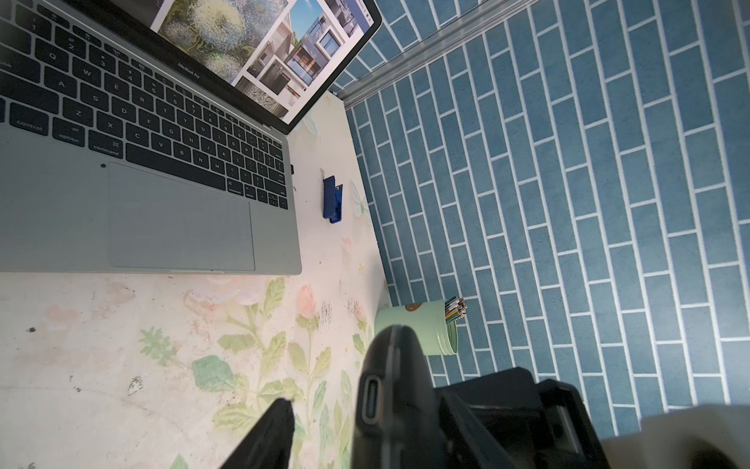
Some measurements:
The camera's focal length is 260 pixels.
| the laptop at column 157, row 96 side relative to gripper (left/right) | left |
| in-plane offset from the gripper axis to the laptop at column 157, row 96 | 0.212 m to the left, 0.099 m up |
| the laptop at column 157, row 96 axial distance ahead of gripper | 0.242 m |
